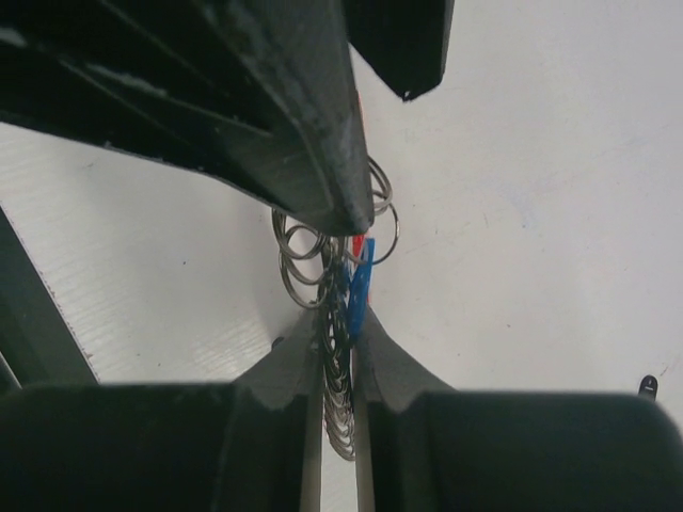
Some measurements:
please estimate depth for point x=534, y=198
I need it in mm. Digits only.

320

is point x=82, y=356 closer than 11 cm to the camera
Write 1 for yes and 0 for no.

0

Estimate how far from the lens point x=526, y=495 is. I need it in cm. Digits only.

2.9

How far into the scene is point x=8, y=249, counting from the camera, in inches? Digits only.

8.0

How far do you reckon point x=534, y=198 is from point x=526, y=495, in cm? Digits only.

32.8

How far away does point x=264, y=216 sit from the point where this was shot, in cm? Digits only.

24.6

